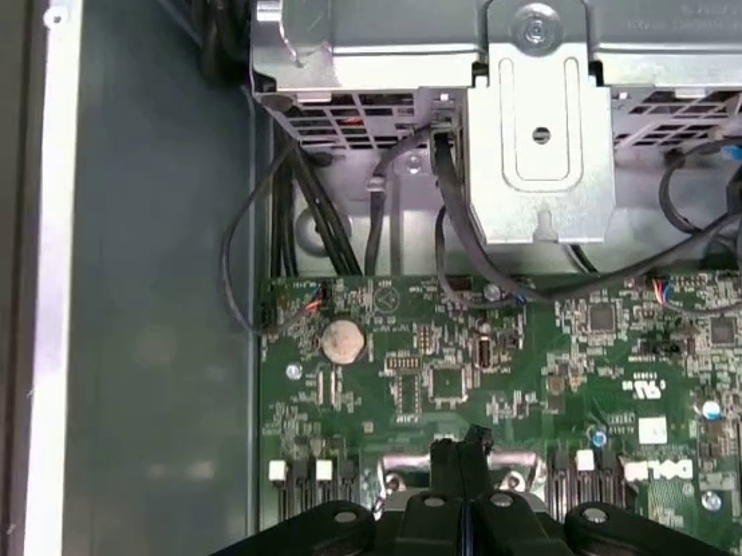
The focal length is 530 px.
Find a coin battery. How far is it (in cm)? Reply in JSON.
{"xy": [344, 339], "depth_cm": 24.7}
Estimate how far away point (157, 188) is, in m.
0.159
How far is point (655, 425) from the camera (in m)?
0.250
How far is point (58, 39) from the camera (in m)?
0.109
